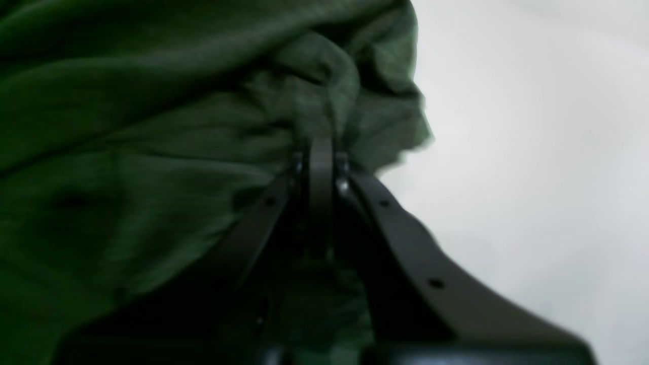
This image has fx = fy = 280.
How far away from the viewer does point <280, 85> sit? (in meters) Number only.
0.126
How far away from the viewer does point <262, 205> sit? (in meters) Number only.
0.084
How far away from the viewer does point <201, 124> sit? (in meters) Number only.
0.123
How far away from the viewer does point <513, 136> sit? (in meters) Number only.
0.180
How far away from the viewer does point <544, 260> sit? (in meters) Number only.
0.193
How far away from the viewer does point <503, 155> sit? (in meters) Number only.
0.180
